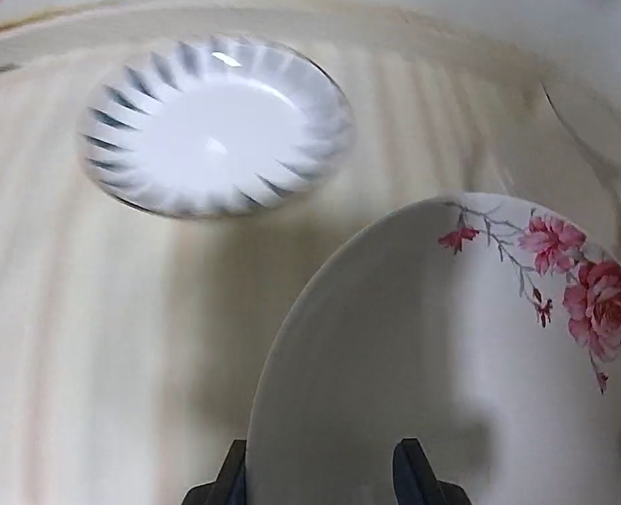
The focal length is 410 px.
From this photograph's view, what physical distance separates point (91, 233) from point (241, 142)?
139 millimetres

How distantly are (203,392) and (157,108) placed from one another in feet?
0.81

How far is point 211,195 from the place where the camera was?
0.30 m

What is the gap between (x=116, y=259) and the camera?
0.27 m

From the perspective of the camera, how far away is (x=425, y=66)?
0.38 meters

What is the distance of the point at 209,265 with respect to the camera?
0.27m

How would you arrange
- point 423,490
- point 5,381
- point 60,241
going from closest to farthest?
point 423,490 → point 5,381 → point 60,241

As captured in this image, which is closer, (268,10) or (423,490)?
(423,490)

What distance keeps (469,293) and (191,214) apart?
7.90 inches

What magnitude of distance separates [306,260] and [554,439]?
0.641 feet

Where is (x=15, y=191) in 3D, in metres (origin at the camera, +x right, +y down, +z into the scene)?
(-0.253, -0.068, 0.285)

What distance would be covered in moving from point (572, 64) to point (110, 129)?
45.5cm

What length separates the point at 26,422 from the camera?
20.3 cm

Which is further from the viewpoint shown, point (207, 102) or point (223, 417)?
point (207, 102)

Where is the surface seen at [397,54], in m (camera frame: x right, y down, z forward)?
(0.084, -0.206, 0.376)

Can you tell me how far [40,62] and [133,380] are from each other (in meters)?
0.36

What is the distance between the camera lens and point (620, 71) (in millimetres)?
330

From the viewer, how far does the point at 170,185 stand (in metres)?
0.30

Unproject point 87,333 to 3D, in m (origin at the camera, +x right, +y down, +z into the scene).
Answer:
(-0.149, 0.047, 0.239)

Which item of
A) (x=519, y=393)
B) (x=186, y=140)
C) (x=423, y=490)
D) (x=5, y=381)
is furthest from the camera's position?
(x=186, y=140)

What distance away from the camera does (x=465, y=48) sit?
1.187 feet

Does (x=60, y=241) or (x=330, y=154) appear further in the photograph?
(x=330, y=154)

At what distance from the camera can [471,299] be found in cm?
18.0
